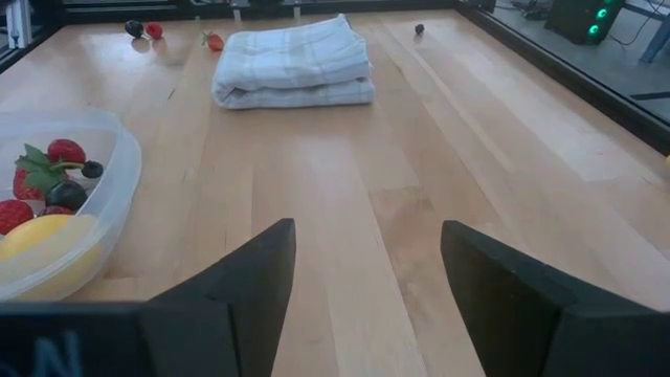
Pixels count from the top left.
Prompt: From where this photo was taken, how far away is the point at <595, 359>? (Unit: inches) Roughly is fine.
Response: It's 2in away.

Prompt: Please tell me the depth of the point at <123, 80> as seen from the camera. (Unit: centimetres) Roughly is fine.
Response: 42cm, roughly.

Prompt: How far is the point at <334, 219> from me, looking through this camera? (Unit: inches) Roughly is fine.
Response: The depth is 10in.

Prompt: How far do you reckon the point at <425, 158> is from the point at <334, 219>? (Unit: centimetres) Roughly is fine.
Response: ~11cm

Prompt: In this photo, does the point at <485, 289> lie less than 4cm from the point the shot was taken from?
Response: no

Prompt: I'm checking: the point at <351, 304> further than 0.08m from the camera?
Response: yes

